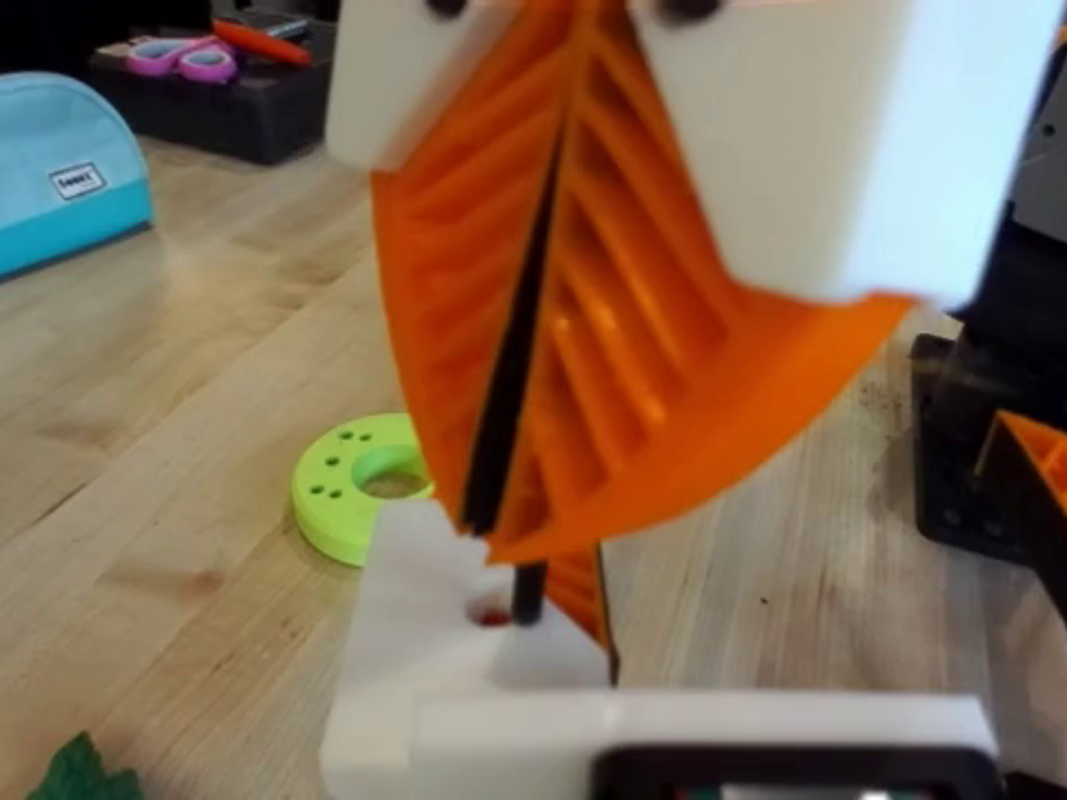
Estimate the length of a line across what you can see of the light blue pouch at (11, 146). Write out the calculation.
Physical size ~ 11.3 cm
Endpoints: (0, 77), (32, 268)
Apparent size = sqrt((32 - 0)**2 + (268 - 77)**2) = 194 px
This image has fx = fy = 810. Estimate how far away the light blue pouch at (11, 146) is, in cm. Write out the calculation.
Distance = focal length * physical size / apparent size = 810 * 11.3 / 194 = 47.2 cm
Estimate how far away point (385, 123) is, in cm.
9.1
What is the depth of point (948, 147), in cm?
6.4
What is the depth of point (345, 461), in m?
0.377
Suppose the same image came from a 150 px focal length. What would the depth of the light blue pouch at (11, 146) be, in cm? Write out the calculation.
Distance = focal length * physical size / apparent size = 150 * 11.3 / 194 = 8.7 cm
